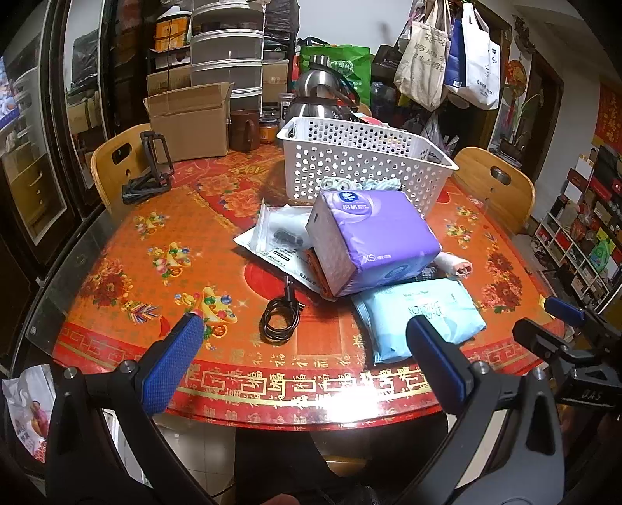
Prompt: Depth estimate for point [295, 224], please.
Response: It's roughly 12.1 in from the lens.

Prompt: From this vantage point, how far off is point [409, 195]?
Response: Around 14.4 in.

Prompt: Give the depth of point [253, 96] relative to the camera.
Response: About 25.1 in from the camera.

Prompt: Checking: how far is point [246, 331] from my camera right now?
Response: 9.3 in or so.

